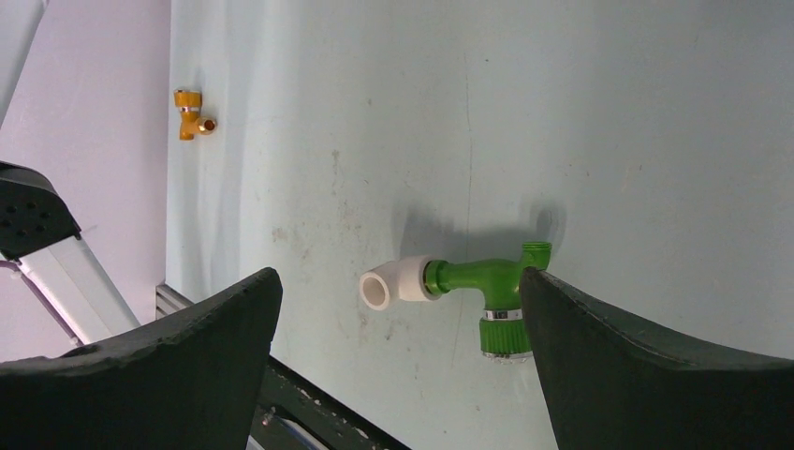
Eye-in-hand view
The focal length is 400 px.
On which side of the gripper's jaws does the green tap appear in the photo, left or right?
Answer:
Right
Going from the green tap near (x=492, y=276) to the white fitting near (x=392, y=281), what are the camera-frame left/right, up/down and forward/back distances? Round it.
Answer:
7cm to the left; 1cm down; 4cm forward
